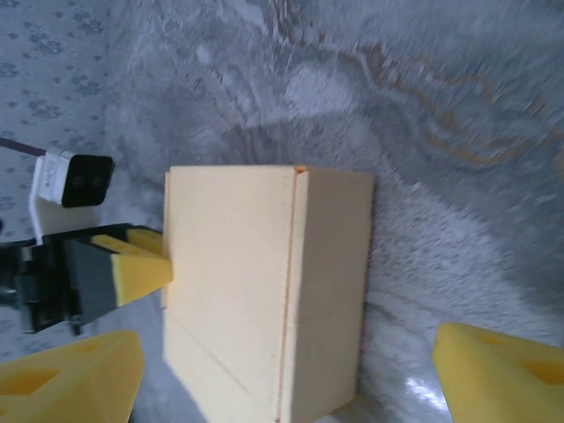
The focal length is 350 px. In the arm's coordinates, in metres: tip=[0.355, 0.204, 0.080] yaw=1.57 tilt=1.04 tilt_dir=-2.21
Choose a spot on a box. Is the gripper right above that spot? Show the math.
Box: pixel (267, 242)
Spot straight below the gripper: (424, 311)
Gap right in the picture ≈ -0.041 m
Gap up in the picture ≈ 0.027 m
Picture right, in the arm's axes = (cos(yaw), sin(yaw)) = (cos(1.57), sin(1.57)) = (0.001, 1.000)
Picture up, in the arm's axes = (-sin(yaw), cos(yaw)) = (-1.000, 0.001)
Move = gap right * picture right + gap up * picture up = -0.041 * (0.001, 1.000) + 0.027 * (-1.000, 0.001) = (-0.027, -0.041) m
Target = tip + move = (0.355, 0.204) + (-0.027, -0.041) = (0.328, 0.163) m
Length of the move = sqrt((-0.027)^2 + (-0.041)^2) = 0.049 m
Lined up (within 0.02 m)? 0.049 >= 0.02, so no
